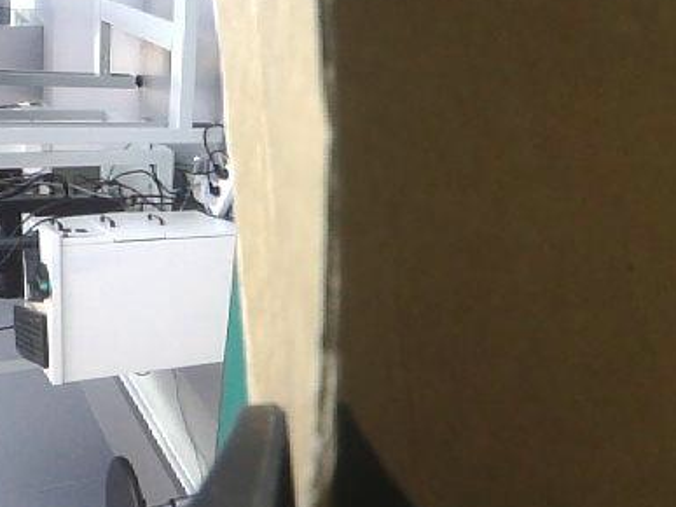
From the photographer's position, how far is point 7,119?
2.73 metres

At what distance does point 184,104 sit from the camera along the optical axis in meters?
2.51

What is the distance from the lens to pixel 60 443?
3333 mm

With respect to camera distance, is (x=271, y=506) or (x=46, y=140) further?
(x=46, y=140)

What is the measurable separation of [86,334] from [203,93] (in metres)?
0.86

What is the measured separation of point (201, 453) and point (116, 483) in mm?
634

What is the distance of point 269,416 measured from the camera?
0.11 m

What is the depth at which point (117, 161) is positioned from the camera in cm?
270.0

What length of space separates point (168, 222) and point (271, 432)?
234.3cm

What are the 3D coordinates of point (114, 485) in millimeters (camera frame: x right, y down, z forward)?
(-608, 630, 2335)

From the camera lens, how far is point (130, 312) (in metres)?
2.24

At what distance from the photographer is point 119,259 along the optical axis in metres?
2.19

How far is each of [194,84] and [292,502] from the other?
248.3cm

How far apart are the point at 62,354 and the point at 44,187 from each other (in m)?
0.86

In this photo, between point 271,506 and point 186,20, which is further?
point 186,20

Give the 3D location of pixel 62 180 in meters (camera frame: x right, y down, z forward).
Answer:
(-0.916, -0.241, 2.819)

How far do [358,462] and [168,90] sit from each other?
2.79m

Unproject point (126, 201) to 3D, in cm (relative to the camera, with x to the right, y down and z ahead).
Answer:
(-66.8, -16.3, 269.1)

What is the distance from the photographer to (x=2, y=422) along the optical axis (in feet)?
11.09

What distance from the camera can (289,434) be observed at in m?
0.11
